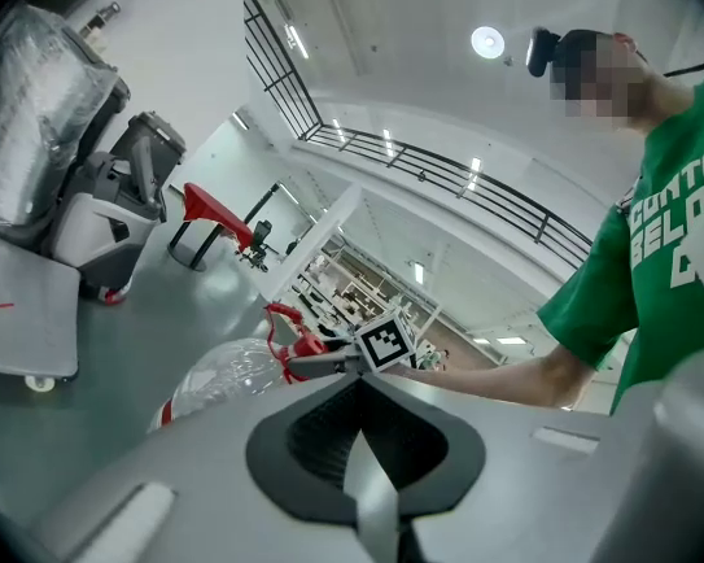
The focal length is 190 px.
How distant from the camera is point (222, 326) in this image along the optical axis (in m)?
1.65

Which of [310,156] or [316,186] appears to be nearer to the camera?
[310,156]

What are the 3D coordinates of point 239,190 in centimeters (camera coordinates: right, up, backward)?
(-317.2, 254.9, -484.1)

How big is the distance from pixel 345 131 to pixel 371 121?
10.685 ft

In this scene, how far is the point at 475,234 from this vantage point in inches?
86.37

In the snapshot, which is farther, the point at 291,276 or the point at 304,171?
the point at 304,171

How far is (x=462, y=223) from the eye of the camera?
228.5 cm

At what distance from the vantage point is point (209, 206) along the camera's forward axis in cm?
165.3

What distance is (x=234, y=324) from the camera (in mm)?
1827

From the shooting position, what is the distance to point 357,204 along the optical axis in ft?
10.44

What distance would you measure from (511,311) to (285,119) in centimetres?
641.3

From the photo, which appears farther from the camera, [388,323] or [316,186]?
[316,186]

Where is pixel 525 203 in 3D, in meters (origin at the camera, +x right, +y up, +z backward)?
(2.628, 1.197, -2.270)

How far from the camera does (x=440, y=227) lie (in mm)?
2402

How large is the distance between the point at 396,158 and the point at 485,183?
1.59 meters

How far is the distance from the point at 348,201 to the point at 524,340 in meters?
4.13

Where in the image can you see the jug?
(223,374)

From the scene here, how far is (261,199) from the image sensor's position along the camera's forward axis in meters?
5.60

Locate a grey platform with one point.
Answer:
[5, 321]
